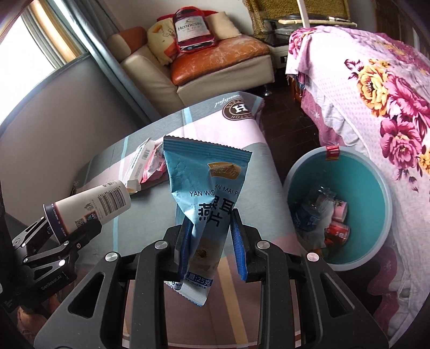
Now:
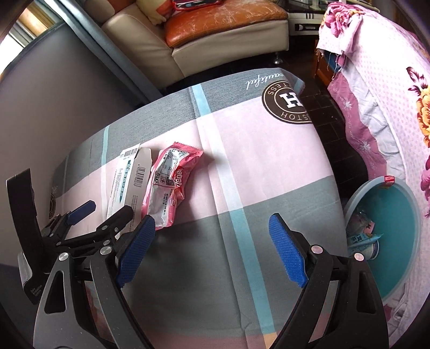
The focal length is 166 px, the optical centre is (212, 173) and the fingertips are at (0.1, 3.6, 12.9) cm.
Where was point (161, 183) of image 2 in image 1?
[158, 156]
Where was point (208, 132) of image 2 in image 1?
[189, 132]
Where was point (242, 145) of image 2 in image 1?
[206, 136]
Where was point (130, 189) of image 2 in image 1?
[138, 161]
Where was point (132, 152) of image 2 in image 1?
[144, 143]
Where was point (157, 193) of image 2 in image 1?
[155, 160]
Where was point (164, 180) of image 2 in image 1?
[161, 154]
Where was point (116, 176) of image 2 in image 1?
[132, 160]
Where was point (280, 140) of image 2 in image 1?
[228, 129]
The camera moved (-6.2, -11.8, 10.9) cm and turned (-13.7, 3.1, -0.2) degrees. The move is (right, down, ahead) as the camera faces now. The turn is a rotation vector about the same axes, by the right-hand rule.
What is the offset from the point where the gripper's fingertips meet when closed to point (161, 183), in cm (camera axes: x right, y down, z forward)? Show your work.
Match in image 1: (158, 156)
Lens distortion: small
Without the rotation = (158, 156) rotated by (13.7, -3.1, 0.2) degrees = (145, 113)
Parallax in y = 113 - 183 = -70 px
Pixels from centre = 113 - 173 = -60 px
Depth = (focal length × move down - pixels from centre × move ahead) / parallax = (166 × (-11.8) - (-60) × 10.9) / (-70) = (-1958.8 - (-654)) / (-70) = -1304.8 / (-70) = 18.6 cm
Right of the camera ≈ -6.0 cm
Down from the camera ≈ 1.2 cm
Offset = (right, down, depth) - fingertips = (-6.0, 1.2, 18.6) - (0.1, 3.6, 12.9) = (-6.1, -2.4, 5.7) cm
Between the fingers? no
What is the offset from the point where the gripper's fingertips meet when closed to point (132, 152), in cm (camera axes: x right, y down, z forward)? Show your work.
Match in image 1: (144, 143)
Lens distortion: small
Without the rotation = (144, 143) rotated by (13.7, -3.1, 0.2) degrees = (128, 98)
Parallax in y = 98 - 152 = -54 px
Pixels from centre = 98 - 173 = -75 px
Depth = (focal length × move down - pixels from centre × move ahead) / parallax = (166 × (-11.8) - (-75) × 10.9) / (-54) = (-1958.8 - (-817.5)) / (-54) = -1141.3 / (-54) = 21.1 cm
Right of the camera ≈ -11.1 cm
Down from the camera ≈ -2.9 cm
Offset = (right, down, depth) - fingertips = (-11.1, -2.9, 21.1) - (0.1, 3.6, 12.9) = (-11.2, -6.5, 8.2) cm
Between the fingers? no
